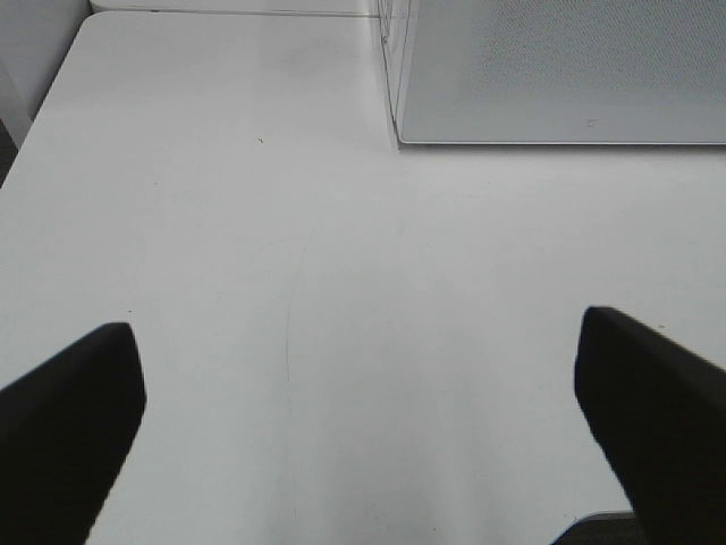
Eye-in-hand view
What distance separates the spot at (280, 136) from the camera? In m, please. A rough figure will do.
About 0.55 meters
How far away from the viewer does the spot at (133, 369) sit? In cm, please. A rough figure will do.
About 12 centimeters
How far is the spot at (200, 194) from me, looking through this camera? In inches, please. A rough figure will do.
About 20 inches
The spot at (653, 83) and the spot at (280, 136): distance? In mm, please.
About 345 millimeters
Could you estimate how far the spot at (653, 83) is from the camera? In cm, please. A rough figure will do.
About 50 centimeters
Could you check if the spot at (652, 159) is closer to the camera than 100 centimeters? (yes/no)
Yes
